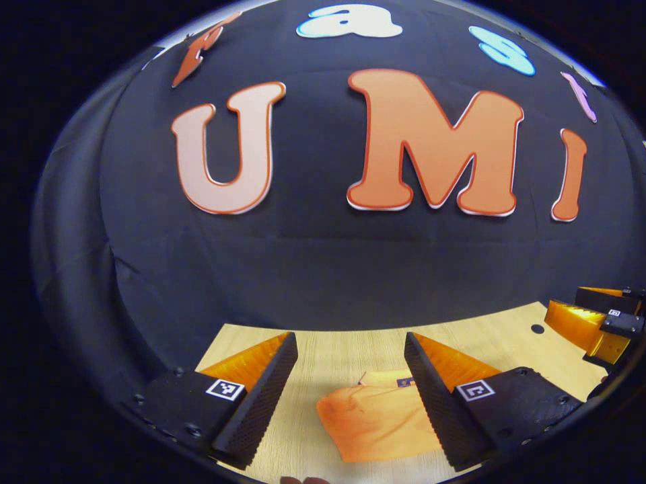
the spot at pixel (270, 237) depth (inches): 18
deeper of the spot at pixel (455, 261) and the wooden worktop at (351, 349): wooden worktop at (351, 349)
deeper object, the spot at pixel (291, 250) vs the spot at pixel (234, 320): spot at pixel (234, 320)
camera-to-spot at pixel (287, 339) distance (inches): 5
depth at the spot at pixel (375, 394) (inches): 13
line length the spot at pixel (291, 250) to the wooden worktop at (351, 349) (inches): 13
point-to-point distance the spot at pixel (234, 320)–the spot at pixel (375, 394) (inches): 17
